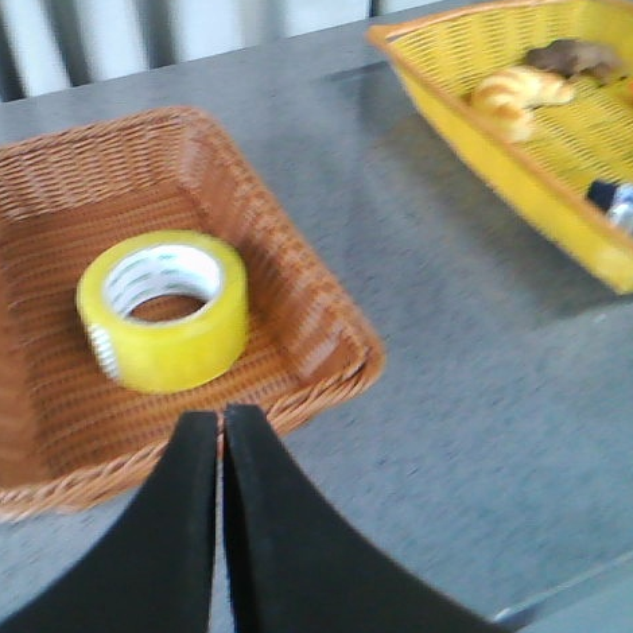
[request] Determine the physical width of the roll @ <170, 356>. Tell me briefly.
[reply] Around 10.8 centimetres, I'd say.
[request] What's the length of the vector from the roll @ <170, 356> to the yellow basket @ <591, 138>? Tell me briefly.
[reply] My estimate is 44.4 centimetres.
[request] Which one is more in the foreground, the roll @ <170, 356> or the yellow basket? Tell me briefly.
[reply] The roll is closer to the camera.
